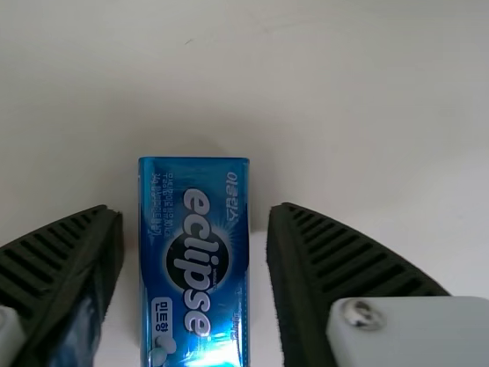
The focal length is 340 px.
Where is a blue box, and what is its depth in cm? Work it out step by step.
Location: (193, 198)
Edges: (140, 269), (247, 269)
Span in pixels = 247 − 140 = 107 px
Physical span ≈ 3.8 cm
Depth = focal length × physical span / span in pixels = 340 × 3.8 / 107 = 12.1 cm
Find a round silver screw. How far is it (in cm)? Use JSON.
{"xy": [360, 314], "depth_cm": 6.7}
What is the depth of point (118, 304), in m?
0.14
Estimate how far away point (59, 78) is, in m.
0.12
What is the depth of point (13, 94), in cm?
11.8
